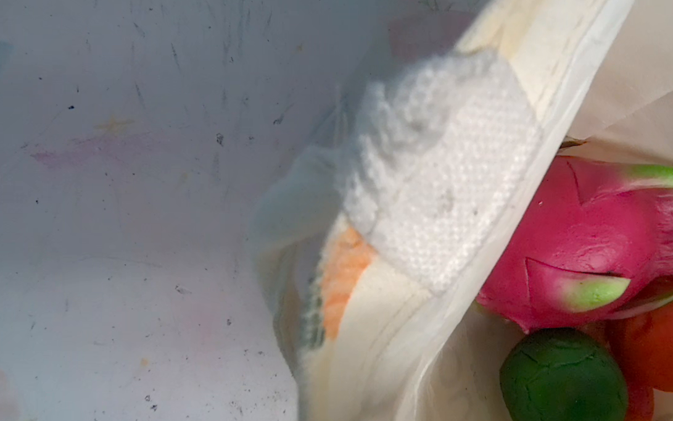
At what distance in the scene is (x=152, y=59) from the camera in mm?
340

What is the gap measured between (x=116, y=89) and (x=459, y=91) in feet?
1.04

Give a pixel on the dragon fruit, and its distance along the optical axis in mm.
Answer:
(583, 236), 162 mm

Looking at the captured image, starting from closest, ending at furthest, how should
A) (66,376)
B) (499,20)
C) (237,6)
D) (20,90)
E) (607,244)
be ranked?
(499,20) → (607,244) → (66,376) → (20,90) → (237,6)

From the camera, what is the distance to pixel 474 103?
0.07 meters

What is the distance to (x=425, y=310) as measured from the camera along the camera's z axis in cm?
8.1

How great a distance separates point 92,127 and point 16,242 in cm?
8.0

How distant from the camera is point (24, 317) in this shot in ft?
0.94

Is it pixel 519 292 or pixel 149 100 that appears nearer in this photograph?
pixel 519 292

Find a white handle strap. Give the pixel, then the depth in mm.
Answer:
(441, 165), 67 mm

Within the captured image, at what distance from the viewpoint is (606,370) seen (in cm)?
17.4

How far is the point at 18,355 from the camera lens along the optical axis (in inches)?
11.08

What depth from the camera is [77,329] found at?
0.939 ft

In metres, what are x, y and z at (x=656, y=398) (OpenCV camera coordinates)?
(0.187, 0.103, 0.202)

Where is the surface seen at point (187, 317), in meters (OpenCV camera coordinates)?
(-0.091, 0.066, 0.290)

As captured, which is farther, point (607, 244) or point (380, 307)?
point (607, 244)

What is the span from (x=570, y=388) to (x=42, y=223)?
323 mm

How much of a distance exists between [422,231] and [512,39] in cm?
3.4

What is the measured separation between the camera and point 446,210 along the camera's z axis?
2.70 inches
